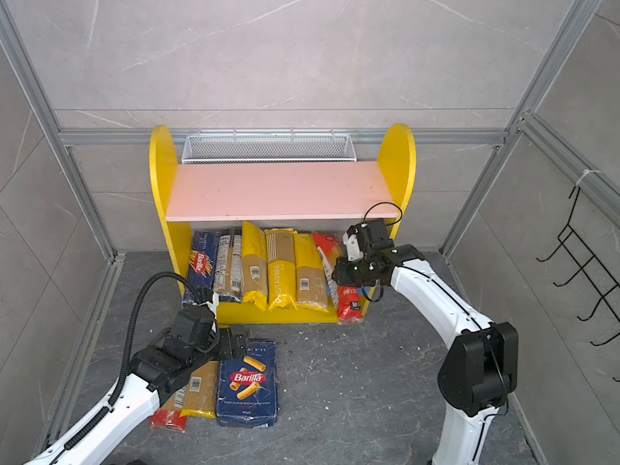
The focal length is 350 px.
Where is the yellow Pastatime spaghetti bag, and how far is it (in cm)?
(281, 244), 102.3 cm
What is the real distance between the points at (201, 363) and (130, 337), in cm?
14.8
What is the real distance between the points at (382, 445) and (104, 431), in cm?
64.1
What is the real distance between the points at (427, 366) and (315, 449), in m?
0.391
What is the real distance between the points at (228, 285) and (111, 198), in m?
0.507
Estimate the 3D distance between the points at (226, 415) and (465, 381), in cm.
50.5
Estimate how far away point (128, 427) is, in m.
0.493
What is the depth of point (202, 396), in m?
0.874
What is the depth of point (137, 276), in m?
1.167
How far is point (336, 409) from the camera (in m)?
0.884
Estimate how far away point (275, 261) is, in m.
0.975
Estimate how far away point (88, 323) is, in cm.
110.0
